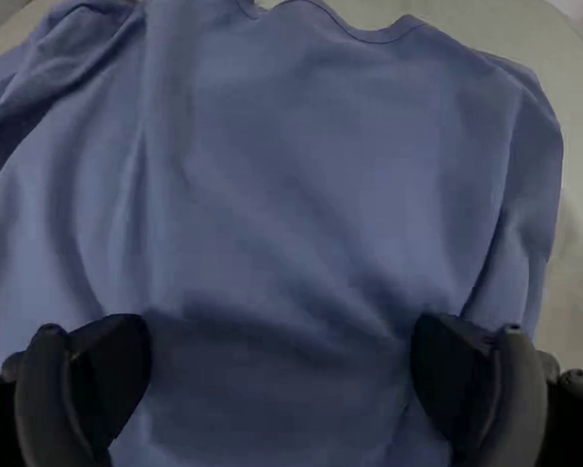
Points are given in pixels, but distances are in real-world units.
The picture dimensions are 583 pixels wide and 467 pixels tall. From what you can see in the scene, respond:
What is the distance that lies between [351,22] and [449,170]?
0.13 metres

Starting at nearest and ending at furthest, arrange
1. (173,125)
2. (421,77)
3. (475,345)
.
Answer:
(475,345)
(173,125)
(421,77)

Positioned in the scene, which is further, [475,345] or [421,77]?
[421,77]

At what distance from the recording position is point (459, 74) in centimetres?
14.2

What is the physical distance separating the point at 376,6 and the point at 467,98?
0.12 meters

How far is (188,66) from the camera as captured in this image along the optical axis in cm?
12.0

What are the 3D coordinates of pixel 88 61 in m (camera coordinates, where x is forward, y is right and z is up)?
(0.116, -0.117, 0.095)

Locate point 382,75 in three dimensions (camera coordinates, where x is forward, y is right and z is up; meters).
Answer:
(0.135, 0.051, 0.084)

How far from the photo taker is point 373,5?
7.07 inches

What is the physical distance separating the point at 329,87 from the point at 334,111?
1.5 cm

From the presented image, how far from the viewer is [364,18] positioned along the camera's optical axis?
0.17 metres

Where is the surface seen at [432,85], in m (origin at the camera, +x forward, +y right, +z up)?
(0.138, 0.083, 0.082)

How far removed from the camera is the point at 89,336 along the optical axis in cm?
6.7

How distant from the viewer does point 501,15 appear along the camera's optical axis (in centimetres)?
23.3

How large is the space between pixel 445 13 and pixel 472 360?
29.5 cm

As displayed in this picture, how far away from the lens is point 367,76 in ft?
0.44

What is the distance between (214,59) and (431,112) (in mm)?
119

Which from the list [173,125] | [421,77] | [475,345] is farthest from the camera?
[421,77]

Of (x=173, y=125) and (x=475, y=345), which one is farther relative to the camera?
(x=173, y=125)

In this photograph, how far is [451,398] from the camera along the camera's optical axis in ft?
0.23

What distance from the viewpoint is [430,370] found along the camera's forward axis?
0.287ft

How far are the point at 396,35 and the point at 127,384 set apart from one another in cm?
22.9
